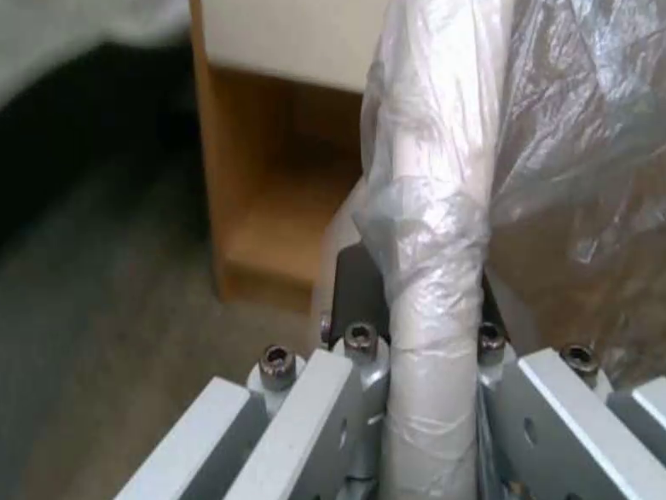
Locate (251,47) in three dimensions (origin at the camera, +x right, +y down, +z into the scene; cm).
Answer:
(-8.2, -15.4, 42.2)

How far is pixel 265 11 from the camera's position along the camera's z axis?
15.74 inches

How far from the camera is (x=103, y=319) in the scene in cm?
56.1

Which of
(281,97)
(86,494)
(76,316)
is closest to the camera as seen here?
(86,494)

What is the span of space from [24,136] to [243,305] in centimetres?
30.5

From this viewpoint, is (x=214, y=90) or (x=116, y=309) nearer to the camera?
(x=214, y=90)

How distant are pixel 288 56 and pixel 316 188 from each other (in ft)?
0.913

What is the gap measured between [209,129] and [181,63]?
0.127 m

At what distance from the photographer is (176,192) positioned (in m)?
0.723

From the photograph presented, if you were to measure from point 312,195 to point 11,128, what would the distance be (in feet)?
1.314

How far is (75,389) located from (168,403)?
106 millimetres

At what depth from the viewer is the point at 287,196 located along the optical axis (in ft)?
2.183

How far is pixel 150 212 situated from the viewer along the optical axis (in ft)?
2.259

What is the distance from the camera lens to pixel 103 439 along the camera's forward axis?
47.2 centimetres

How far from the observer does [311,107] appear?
76.5cm

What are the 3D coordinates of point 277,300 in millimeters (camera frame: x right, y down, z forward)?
(-76, 53, 594)

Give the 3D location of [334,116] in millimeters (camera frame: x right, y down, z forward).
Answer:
(5, -185, 765)

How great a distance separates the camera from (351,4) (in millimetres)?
374

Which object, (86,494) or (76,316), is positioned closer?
(86,494)

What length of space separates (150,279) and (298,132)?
329 mm

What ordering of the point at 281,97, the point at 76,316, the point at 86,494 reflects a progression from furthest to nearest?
the point at 281,97 → the point at 76,316 → the point at 86,494

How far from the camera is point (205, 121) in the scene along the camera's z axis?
1.560 feet

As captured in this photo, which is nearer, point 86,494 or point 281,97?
point 86,494
